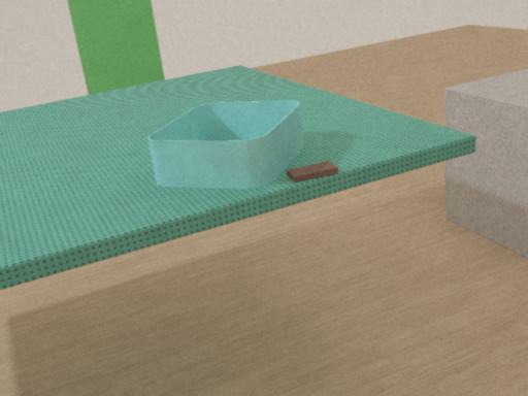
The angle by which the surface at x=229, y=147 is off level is 90 degrees.
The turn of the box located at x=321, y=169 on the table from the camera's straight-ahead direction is 75 degrees.
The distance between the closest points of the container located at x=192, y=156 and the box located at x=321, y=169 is 15 mm.
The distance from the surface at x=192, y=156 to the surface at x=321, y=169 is 197 mm.
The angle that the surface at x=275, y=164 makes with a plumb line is 0 degrees.
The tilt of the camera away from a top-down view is 68 degrees.
